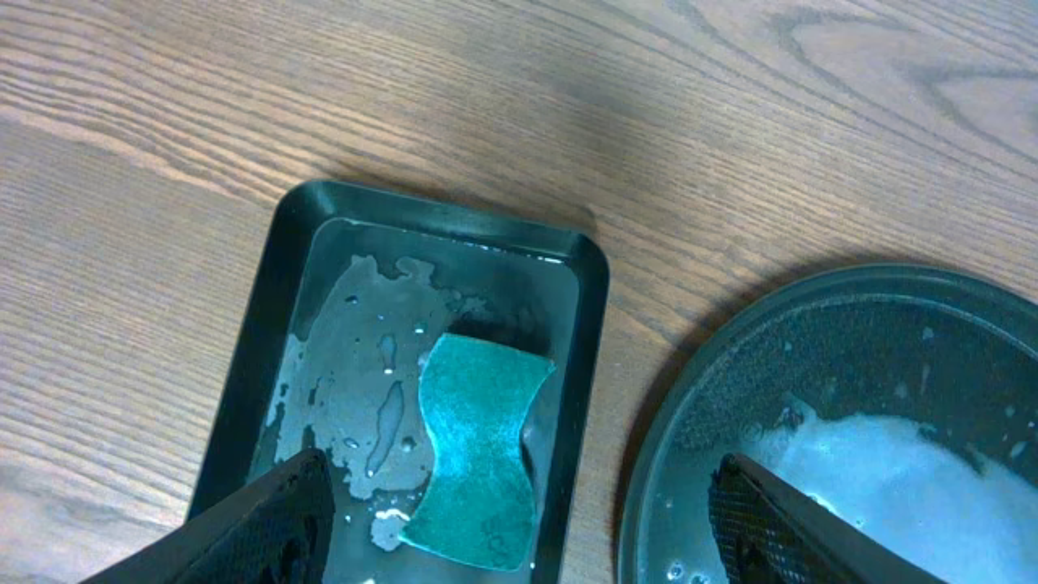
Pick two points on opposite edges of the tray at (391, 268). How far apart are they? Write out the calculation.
Actual size ~ 19.1 cm
Opposite edges: (234, 360), (581, 435)
Size in pixels = sqrt((581 - 234)**2 + (435 - 360)**2) = 355 px
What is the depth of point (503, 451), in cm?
28.2
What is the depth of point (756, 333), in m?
0.33
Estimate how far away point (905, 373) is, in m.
0.33
